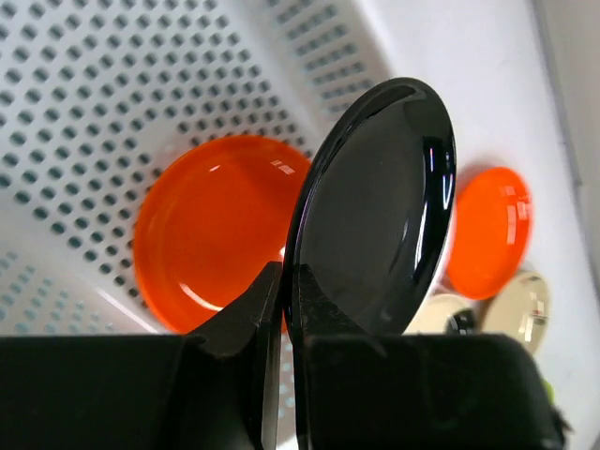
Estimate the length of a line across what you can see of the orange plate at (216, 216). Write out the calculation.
Real size ≈ 13.6 cm
Edge pixels: (140, 286), (296, 152)
Size in the image = √((296 − 140)² + (286 − 152)²) = 206 px
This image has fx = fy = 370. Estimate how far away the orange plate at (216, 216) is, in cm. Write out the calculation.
Distance from the camera = focal length × real size ÷ size in the image = 370 × 13.6 ÷ 206 = 24.4 cm
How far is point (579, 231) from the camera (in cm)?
53.8
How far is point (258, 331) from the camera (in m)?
0.08
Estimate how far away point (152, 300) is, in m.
0.23
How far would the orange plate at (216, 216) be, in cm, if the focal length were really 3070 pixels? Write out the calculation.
Distance from the camera = focal length × real size ÷ size in the image = 3070 × 13.6 ÷ 206 = 202.7 cm
